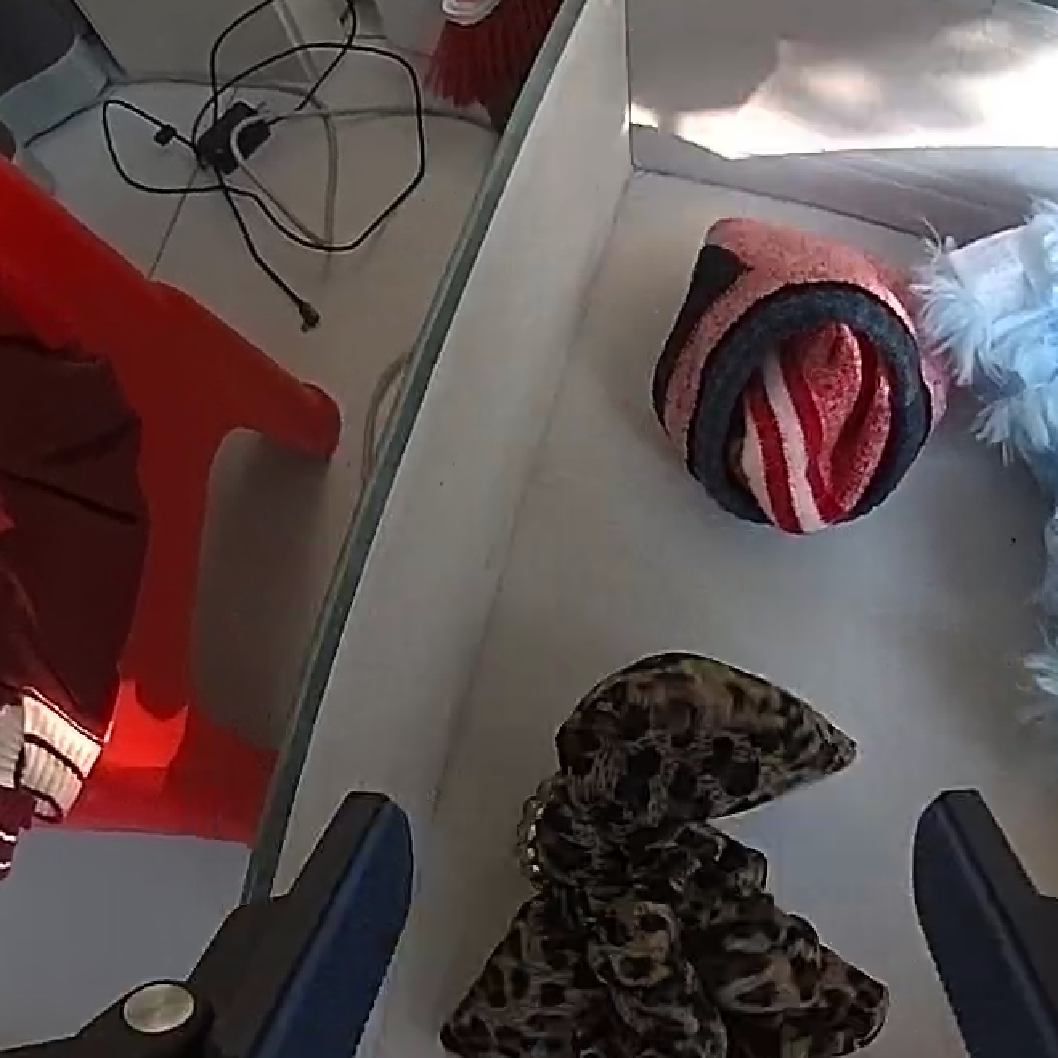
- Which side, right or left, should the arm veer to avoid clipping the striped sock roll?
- left
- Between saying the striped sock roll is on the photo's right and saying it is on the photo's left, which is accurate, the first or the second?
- the first
